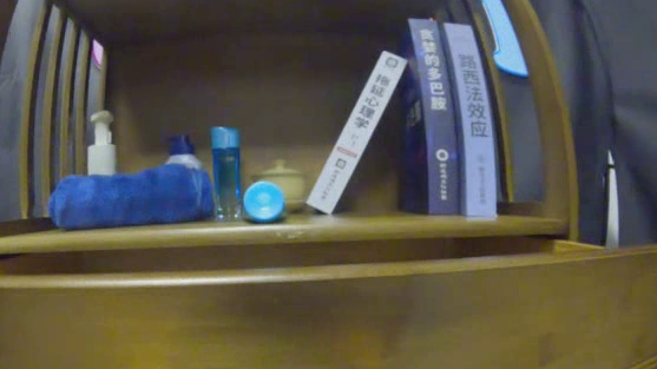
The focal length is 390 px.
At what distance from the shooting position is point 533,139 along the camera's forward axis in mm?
868

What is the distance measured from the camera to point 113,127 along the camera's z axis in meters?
0.59

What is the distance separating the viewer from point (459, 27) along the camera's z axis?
0.42 m

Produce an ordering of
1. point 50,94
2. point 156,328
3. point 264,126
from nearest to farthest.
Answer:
point 156,328, point 50,94, point 264,126

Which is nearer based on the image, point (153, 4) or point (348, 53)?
point (153, 4)

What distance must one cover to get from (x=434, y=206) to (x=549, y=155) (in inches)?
5.87

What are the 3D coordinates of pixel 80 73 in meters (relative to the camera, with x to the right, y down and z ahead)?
(-0.367, -0.224, 0.495)

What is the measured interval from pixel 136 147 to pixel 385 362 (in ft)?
1.95

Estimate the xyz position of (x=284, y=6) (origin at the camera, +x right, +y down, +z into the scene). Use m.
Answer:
(-0.056, -0.344, 0.577)

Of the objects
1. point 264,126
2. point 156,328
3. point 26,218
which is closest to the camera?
point 156,328

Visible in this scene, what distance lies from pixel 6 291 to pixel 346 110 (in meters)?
0.62

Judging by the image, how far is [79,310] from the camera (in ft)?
0.40

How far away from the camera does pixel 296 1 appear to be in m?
0.57

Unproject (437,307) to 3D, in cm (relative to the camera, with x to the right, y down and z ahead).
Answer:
(4.7, 5.6, 15.0)

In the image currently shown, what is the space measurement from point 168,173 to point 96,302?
290 millimetres

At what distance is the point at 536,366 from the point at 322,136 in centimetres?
55.6

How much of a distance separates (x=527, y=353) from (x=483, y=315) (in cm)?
4.3

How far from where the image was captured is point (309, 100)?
26.30 inches

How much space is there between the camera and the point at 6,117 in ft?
1.78

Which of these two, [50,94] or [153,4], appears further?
[153,4]

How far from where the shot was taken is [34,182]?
1.282ft

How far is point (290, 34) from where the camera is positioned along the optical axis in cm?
67.4

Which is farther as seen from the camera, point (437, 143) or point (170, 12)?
point (170, 12)
